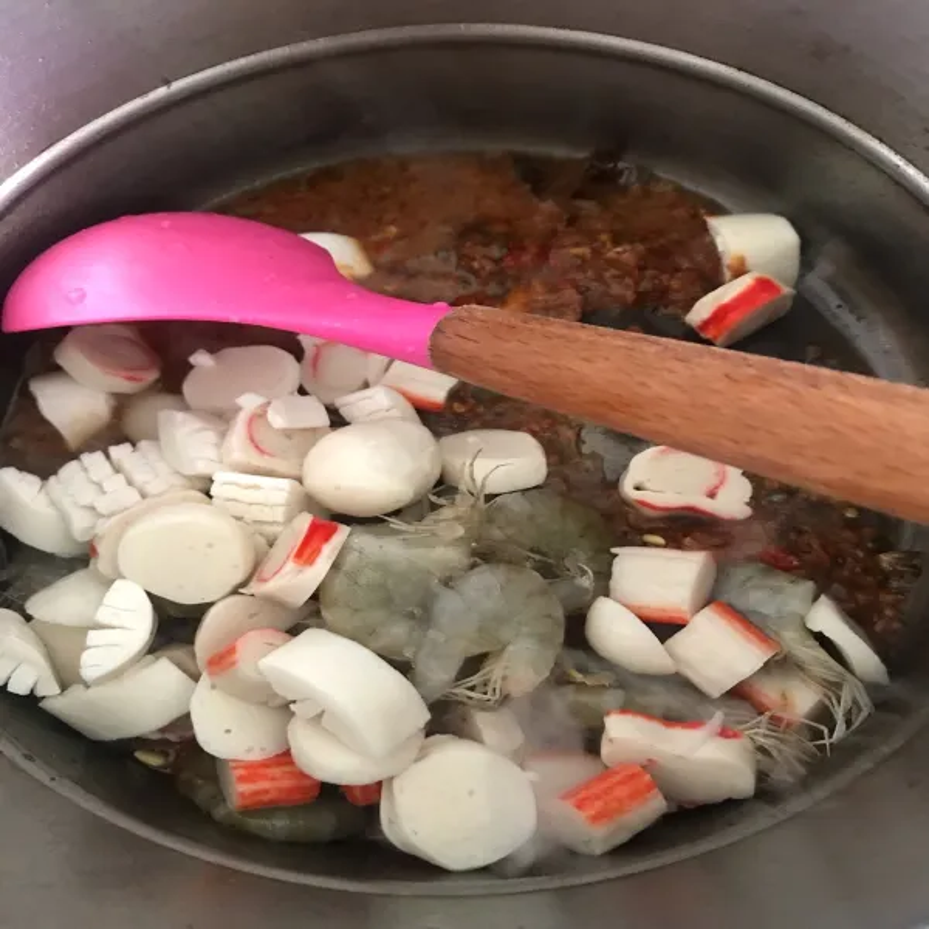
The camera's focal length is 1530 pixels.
When the white fish cake slice at (126, 702) and point (490, 163) are compared by camera distance, the farther is point (490, 163).
Of point (632, 59) and point (260, 539), the one with the larger depth is point (632, 59).
The distance between the lens and point (356, 166) is 46.0 cm.
A straight line from the white fish cake slice at (126, 702) to point (260, 539) would be 5.0 cm long.
